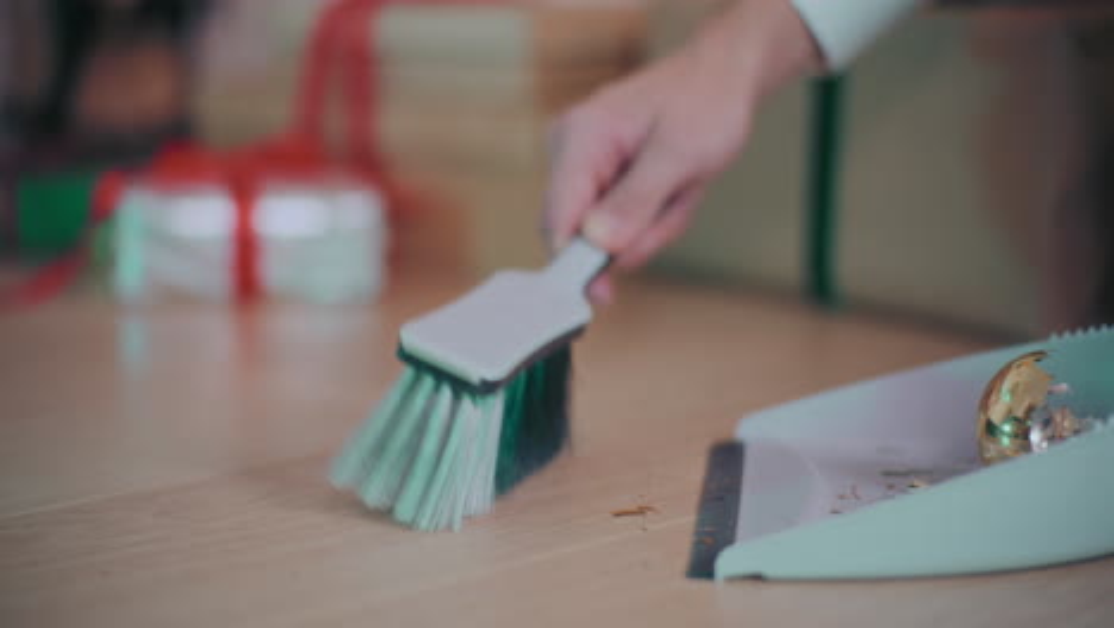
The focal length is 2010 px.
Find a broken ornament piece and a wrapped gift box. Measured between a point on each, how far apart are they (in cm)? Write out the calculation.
Broken ornament piece: pixel (1024, 412), depth: about 99.3 cm
Wrapped gift box: pixel (279, 241), depth: about 160.4 cm
Offset in the image plane: about 46.4 cm
Depth offset = 160.4 - 99.3 = 61.1 cm
Total distance = sqrt(offset in the image plane^2 + depth offset^2) = sqrt(46.4^2 + 61.1^2) = 76.7 cm
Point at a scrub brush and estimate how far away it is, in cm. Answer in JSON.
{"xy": [474, 396], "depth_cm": 99.9}
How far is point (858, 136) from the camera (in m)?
1.453
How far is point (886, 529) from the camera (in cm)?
92.6
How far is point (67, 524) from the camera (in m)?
1.022
